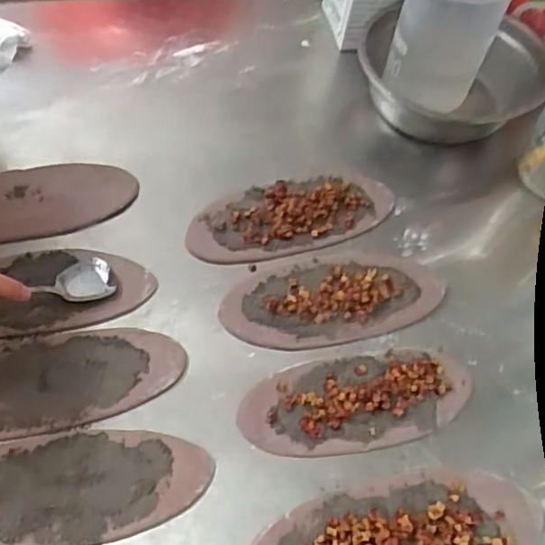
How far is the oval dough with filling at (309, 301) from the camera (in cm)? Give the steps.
Edge pixels: (217, 317), (444, 283)
Real span ≈ 19.7 cm
Apparent span = √((444 - 217)² + (317 - 283)²) = 230 px
Focal length ≈ 610 px
Depth = focal length × real span / apparent span = 610 × 19.7 / 230 = 52.2 cm
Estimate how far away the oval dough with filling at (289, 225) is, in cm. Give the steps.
Edge pixels: (184, 242), (393, 194)
Real span ≈ 20.1 cm
Apparent span = √((393 - 184)² + (242 - 194)²) = 214 px
Depth = focal length × real span / apparent span = 610 × 20.1 / 214 = 57.3 cm
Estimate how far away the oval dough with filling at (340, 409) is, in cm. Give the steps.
Edge pixels: (235, 420), (472, 384)
Real span ≈ 18.7 cm
Apparent span = √((472 - 235)² + (420 - 384)²) = 240 px
Depth = focal length × real span / apparent span = 610 × 18.7 / 240 = 47.5 cm
